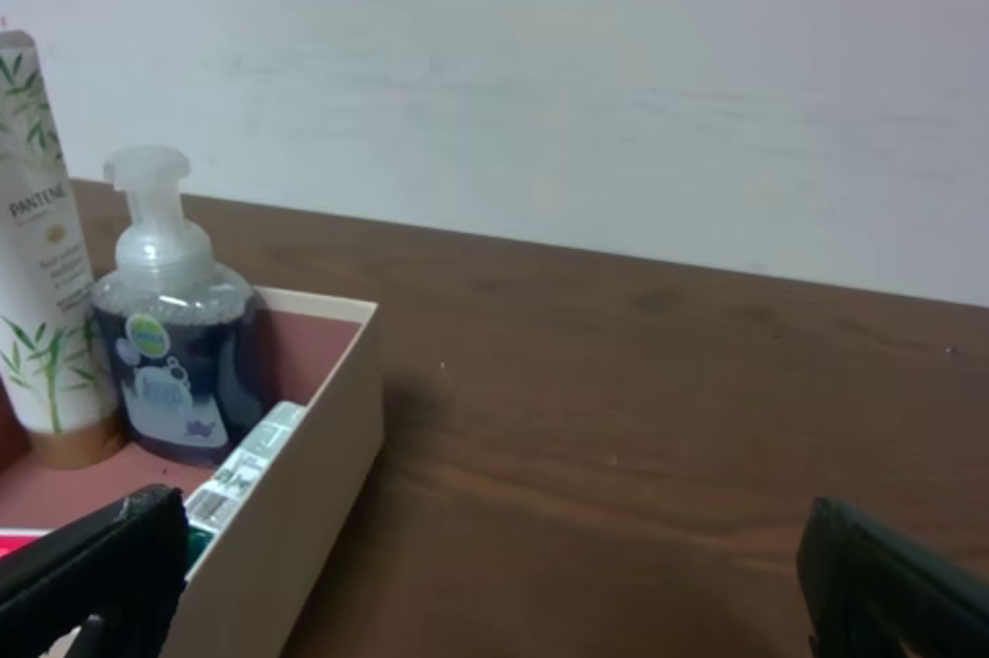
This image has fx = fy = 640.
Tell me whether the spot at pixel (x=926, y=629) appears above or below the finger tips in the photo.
below
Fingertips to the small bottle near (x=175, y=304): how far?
245 millimeters
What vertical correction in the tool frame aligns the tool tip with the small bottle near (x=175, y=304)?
down 46 millimeters
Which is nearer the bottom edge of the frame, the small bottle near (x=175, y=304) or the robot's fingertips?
the robot's fingertips
